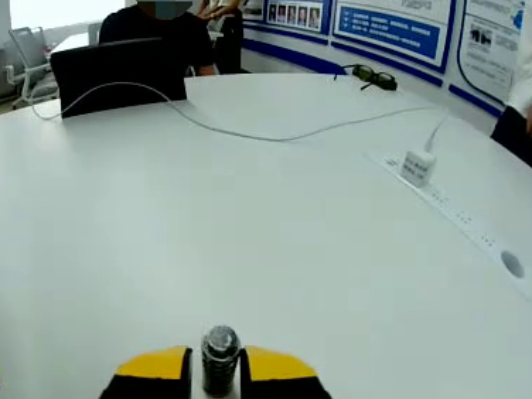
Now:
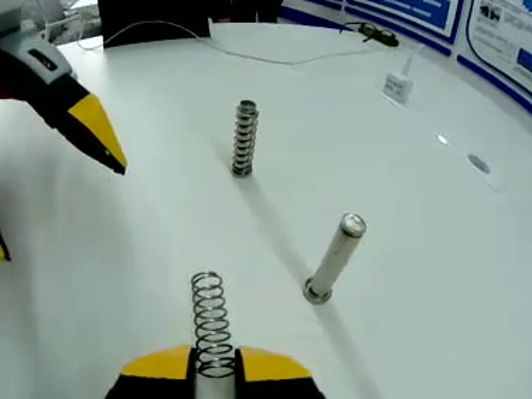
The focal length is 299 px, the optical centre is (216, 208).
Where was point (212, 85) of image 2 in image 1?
[185, 193]
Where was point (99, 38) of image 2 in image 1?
[58, 106]
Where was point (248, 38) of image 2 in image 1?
[232, 100]
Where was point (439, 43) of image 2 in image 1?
[430, 73]
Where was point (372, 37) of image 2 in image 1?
[369, 81]
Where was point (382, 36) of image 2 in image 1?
[381, 80]
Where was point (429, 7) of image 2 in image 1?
[418, 36]
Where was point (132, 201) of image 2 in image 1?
out of view
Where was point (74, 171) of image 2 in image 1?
[2, 363]
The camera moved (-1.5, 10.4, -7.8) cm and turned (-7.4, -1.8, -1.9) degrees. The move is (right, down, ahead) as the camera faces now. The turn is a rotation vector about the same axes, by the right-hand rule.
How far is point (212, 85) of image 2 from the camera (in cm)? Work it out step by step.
In image 1: (185, 193)
Lens distortion: too large to triangulate
Depth by eye: about 35.3 cm
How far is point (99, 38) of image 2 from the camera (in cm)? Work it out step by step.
In image 1: (58, 106)
Lens distortion: too large to triangulate
Depth by eye: about 58.4 cm
